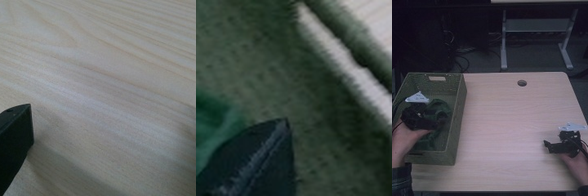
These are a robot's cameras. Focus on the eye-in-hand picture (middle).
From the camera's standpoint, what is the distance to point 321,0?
0.177m

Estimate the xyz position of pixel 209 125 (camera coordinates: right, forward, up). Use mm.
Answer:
(-45, 262, -16)

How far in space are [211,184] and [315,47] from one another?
0.525ft

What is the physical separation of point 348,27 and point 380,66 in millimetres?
20

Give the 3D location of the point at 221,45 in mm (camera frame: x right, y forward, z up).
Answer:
(-46, 316, 34)

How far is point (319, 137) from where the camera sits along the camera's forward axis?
27.4 centimetres

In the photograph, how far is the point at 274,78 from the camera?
0.978 ft

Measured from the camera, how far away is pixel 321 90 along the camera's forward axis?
0.257 m

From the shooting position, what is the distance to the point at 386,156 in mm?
219

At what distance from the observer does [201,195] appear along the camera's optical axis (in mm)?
74

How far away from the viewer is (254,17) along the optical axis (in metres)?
0.306

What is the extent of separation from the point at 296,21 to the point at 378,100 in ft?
0.285

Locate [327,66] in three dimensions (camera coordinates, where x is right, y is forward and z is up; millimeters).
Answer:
(18, 225, 16)

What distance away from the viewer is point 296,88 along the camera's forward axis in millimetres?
291

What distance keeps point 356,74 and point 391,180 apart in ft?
0.283

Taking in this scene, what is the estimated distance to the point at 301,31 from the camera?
23.4 cm

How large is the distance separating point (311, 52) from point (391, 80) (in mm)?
81
